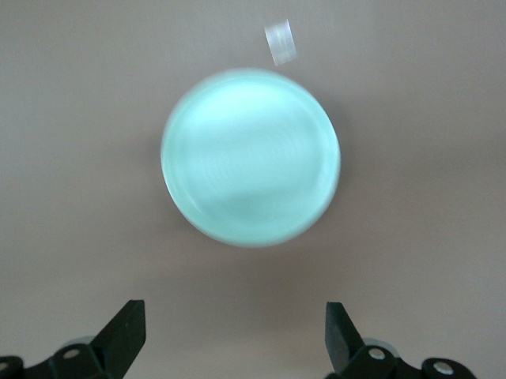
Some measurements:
- Would a 30 cm slot accommodate the green plate at (251,157) widthwise?
= yes
- How much jaw opening does the small pale scrap at (280,39) require in centimeters? Just the number.
= 2.3
- How far are the green plate at (251,157) and the small pale scrap at (280,39) from each other in centimeters? Just the number.
= 11.6
- Okay, and how long is the small pale scrap at (280,39) in centimeters? Just the number.
= 3.4
